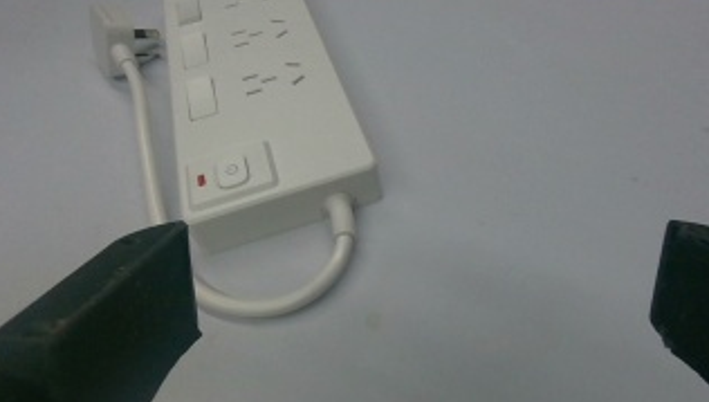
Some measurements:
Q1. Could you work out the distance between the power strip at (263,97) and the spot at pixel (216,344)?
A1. It's about 12.0 centimeters.

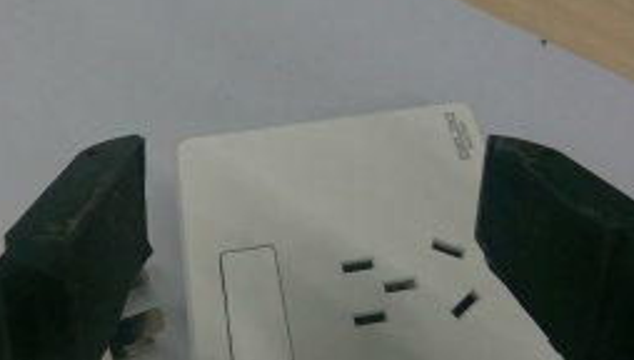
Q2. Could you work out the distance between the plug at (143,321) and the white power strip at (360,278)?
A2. It's about 5.5 centimeters.

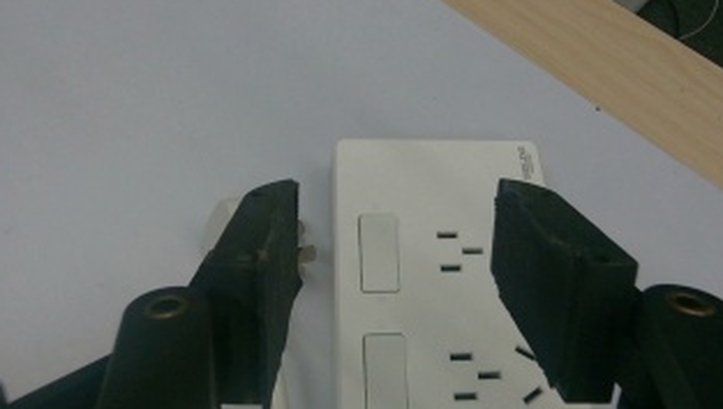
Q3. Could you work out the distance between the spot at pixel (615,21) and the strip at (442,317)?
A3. It's about 23.2 centimeters.

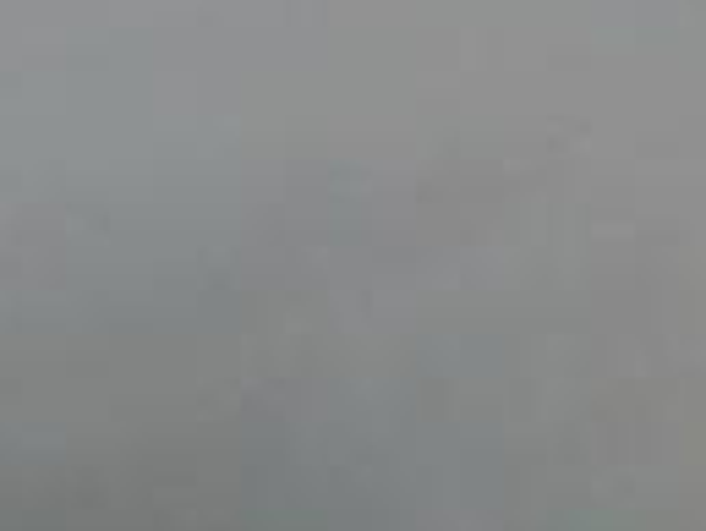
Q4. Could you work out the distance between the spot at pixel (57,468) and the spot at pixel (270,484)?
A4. It's about 2.5 centimeters.

